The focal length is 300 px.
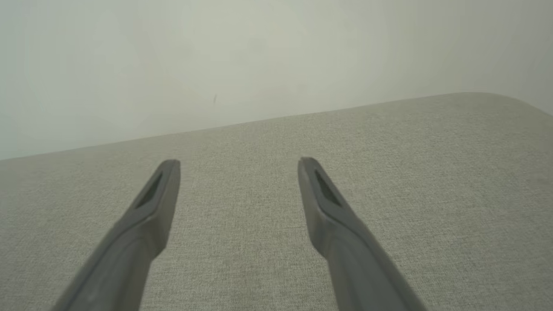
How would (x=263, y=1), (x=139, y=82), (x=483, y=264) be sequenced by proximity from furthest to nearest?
(x=139, y=82) → (x=263, y=1) → (x=483, y=264)

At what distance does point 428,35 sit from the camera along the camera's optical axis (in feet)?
1.880

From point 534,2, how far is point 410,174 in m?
0.515

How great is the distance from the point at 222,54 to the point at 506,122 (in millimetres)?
462

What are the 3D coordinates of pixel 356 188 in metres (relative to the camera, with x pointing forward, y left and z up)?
(0.280, -0.075, -0.031)

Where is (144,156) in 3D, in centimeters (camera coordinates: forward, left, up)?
(40.3, 18.6, -0.2)

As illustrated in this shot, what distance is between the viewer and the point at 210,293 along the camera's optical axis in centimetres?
20.5

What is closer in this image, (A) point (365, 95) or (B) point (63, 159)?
(B) point (63, 159)

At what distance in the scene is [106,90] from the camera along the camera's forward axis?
0.600 m

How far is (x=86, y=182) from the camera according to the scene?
0.358m

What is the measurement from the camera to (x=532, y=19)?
1.839ft

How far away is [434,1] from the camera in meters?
0.547

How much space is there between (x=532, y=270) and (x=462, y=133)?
186 millimetres

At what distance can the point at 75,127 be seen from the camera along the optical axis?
0.634m

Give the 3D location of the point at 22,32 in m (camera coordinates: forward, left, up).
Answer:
(0.540, 0.509, 0.250)

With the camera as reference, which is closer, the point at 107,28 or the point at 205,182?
the point at 205,182

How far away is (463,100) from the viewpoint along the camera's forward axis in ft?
1.462

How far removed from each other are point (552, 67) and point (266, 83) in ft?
1.840

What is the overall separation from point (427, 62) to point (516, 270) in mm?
492

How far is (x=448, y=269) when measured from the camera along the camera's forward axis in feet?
0.665

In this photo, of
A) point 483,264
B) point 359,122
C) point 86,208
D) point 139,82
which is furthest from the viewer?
point 139,82

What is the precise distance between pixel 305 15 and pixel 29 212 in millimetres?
529

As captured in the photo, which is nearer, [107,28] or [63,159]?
[63,159]
